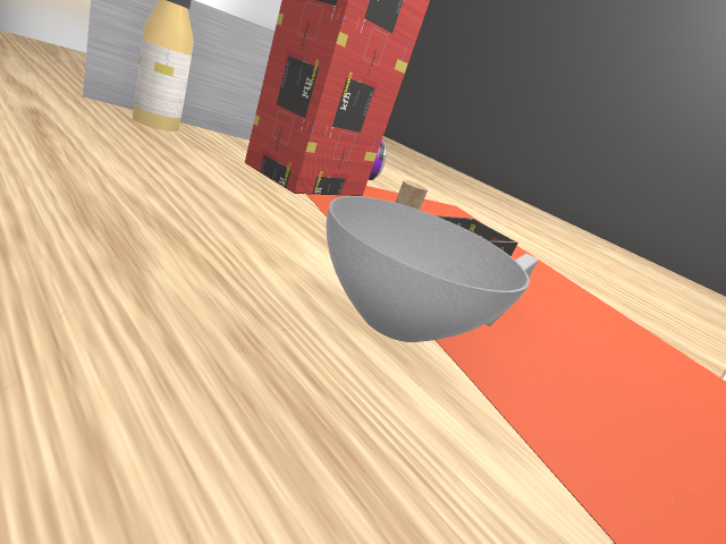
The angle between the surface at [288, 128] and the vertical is 0 deg.
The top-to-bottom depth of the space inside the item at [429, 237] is 5 cm.
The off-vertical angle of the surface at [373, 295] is 30 deg.
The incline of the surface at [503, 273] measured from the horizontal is 75 deg.
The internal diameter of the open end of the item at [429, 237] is 11 cm.
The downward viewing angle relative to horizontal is 22 deg.
